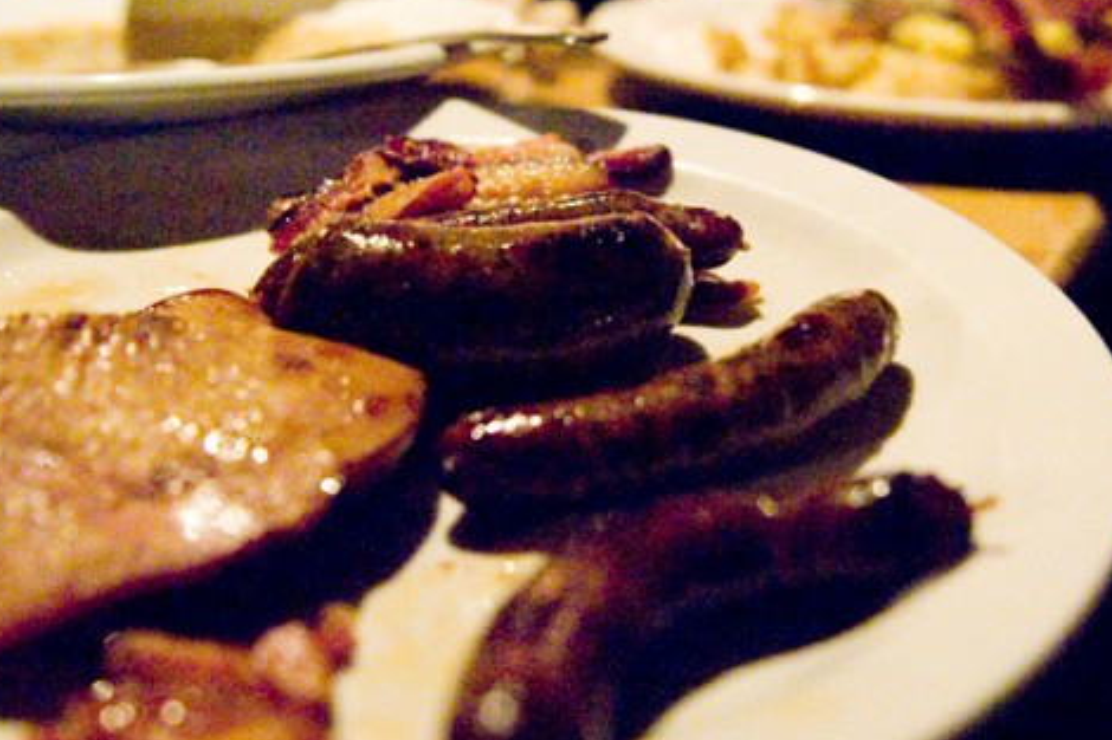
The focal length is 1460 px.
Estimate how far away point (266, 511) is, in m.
0.252
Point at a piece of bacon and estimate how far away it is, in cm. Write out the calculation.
Position in the image: (214, 712)
Edges: (29, 734), (330, 703)
Size in pixels = √((330 - 29)² + (734 - 703)²) = 303 px
True size ≈ 4.5 cm
Depth = focal length · true size / size in pixels = 1460 · 4.5 / 303 = 21.7 cm
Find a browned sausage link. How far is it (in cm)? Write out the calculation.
Position in the image: (656, 587)
Edges: (448, 736), (923, 476)
Size in pixels = √((923 - 448)² + (736 - 476)²) = 542 px
True size ≈ 8.6 cm
Depth = focal length · true size / size in pixels = 1460 · 8.6 / 542 = 23.2 cm
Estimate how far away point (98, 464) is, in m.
0.266
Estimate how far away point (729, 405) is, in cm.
28.1
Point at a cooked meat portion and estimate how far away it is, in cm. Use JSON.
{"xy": [112, 471], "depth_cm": 26.5}
